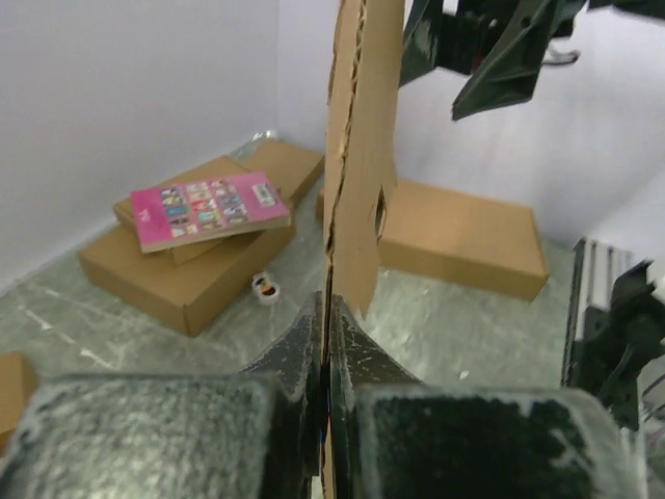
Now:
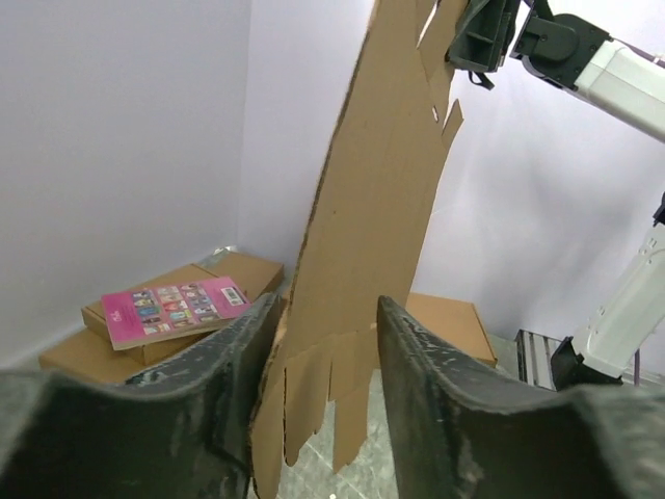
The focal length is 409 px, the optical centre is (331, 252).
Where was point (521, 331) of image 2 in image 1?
[582, 240]
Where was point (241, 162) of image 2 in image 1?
[278, 33]
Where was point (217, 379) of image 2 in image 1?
on the gripper
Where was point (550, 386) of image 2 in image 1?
[605, 305]
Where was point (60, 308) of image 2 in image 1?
[96, 201]
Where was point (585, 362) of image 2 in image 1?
[655, 292]
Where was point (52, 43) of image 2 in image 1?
out of view
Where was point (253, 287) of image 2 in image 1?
[287, 184]
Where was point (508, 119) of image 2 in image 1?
out of view
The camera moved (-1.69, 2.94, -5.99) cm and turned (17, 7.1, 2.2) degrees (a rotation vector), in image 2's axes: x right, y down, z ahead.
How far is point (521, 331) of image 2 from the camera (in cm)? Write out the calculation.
In image 1: (582, 240)
Lens distortion: small
With the camera's turn undone = (582, 240) rotated by (-17, -7.1, -2.2) degrees = (525, 352)
Disparity in y = 352 - 331 = 21 px
Pixels from centre = 352 - 252 = 100 px
Depth = (focal length * move down - pixels from centre * move ahead) / disparity = (409 * 2.94 - 100 * (-5.99)) / 21 = (1202.46 - (-599)) / 21 = 1801.46 / 21 = 85.8 cm
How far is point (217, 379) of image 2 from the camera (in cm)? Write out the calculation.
In image 1: it moves with the camera, so can't triangulate
Estimated depth: about 7.4 cm
